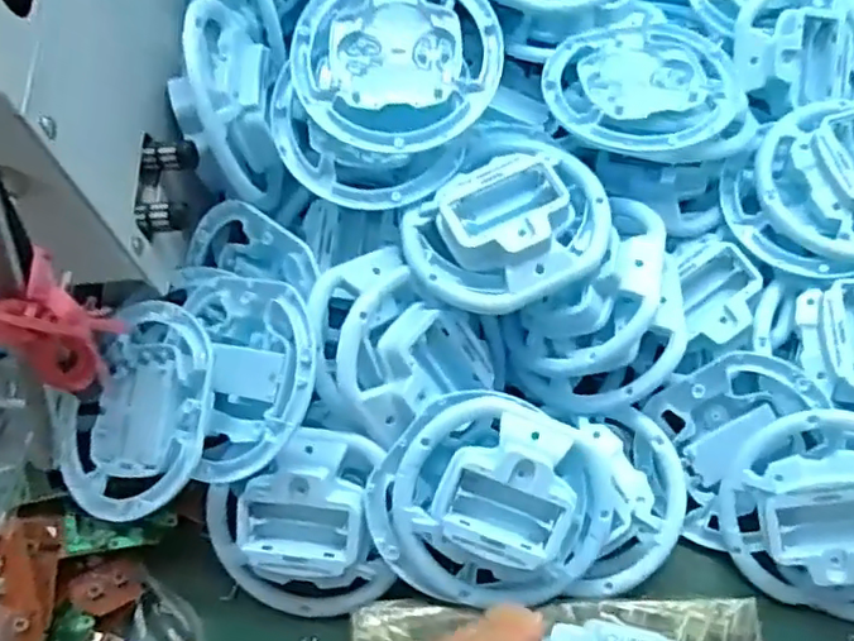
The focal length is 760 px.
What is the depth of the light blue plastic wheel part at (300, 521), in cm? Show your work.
Endpoints: (302, 426), (302, 617)
True size ≈ 9.6 cm
Size in pixels = 617 - 426 = 191 px
Distance = focal length × true size / size in pixels = 760 × 9.6 / 191 = 38.2 cm
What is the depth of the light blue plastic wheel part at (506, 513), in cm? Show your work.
Endpoints: (368, 497), (614, 497)
True size ≈ 11.9 cm
Size in pixels = 614 - 368 = 246 px
Distance = focal length × true size / size in pixels = 760 × 11.9 / 246 = 36.8 cm
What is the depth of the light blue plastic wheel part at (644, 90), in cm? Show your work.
Endpoints: (543, 98), (747, 99)
True size ≈ 11.2 cm
Size in pixels = √((747 - 543)² + (99 - 98)²) = 204 px
Distance = focal length × true size / size in pixels = 760 × 11.2 / 204 = 41.7 cm
